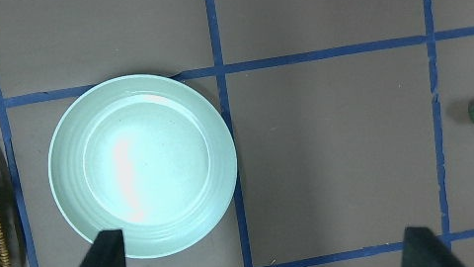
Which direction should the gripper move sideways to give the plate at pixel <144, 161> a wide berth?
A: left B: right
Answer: B: right
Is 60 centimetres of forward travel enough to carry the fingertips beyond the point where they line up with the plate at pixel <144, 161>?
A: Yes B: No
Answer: A: Yes
